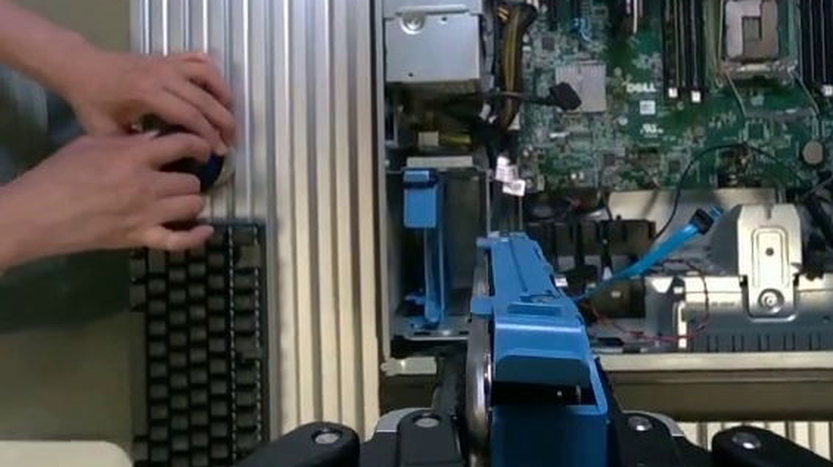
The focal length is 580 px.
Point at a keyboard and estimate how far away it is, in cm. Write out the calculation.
Location: (201, 339)
Endpoints: (144, 360), (264, 359)
Span in pixels = sqrt((264 - 144)^2 + (360 - 359)^2) = 120 px
Actual span ≈ 11.0 cm
Distance = focal length * actual span / span in pixels = 580 * 11.0 / 120 = 53.2 cm
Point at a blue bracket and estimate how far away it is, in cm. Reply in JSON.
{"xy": [432, 262], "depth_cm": 42.4}
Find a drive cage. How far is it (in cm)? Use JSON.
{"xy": [767, 293], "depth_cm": 44.2}
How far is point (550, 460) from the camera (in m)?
0.10
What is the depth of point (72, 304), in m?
0.96
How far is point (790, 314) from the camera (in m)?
0.44
